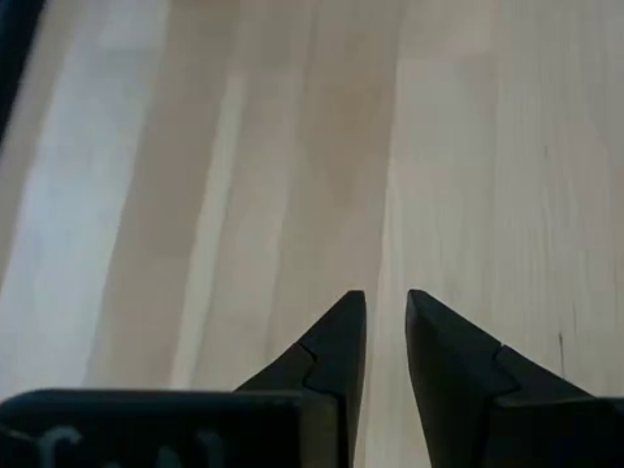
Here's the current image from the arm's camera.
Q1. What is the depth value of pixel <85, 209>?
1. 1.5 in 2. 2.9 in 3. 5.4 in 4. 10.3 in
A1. 4

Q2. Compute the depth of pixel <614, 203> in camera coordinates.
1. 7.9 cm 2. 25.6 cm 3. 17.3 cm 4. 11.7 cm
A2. 3

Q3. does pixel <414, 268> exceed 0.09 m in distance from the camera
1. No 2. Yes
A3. 2

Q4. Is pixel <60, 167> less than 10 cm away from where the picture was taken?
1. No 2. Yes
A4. 1

